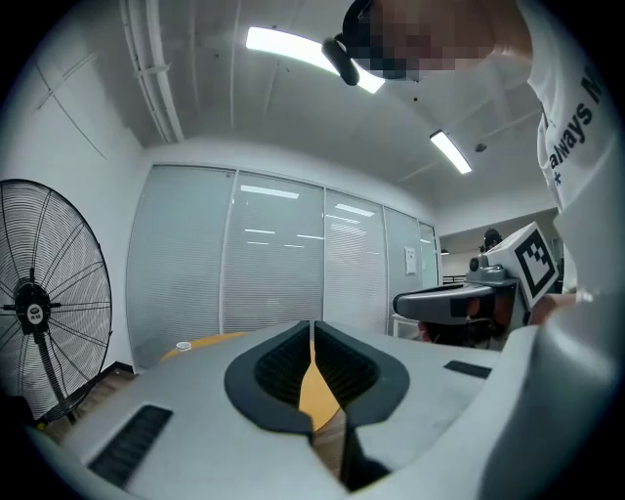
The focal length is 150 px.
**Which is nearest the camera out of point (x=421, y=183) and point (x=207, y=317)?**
point (x=207, y=317)

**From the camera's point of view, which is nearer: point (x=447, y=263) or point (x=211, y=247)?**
point (x=211, y=247)

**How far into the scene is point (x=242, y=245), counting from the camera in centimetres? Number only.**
147

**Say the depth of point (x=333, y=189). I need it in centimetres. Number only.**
202

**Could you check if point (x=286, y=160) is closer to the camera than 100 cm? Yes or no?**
No

